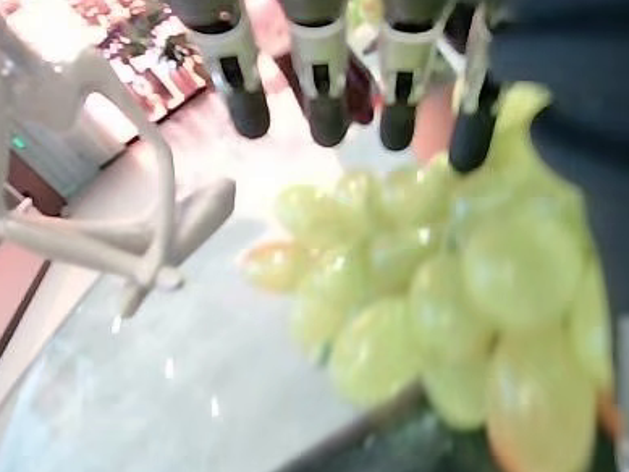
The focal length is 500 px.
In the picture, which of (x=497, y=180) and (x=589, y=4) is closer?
(x=589, y=4)

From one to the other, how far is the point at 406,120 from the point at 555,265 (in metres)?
0.058

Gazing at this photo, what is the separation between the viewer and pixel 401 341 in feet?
0.476

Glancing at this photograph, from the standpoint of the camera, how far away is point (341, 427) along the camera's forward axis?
17.4 cm

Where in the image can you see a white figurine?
(78,157)

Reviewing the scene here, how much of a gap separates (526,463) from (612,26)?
0.113 meters

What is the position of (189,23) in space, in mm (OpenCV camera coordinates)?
(-29, -50, 125)

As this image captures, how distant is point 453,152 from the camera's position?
141 millimetres

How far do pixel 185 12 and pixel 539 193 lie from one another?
96 mm

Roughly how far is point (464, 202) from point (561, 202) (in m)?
0.027

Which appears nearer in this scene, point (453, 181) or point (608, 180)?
point (608, 180)

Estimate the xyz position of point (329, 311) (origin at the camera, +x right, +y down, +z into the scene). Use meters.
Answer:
(0.005, 0.023, 0.156)

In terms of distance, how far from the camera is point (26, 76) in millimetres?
340

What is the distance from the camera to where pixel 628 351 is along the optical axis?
61mm

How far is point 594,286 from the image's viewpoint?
4.81 inches

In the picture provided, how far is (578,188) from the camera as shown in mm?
56

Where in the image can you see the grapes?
[450,306]

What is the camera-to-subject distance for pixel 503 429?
12.7 cm
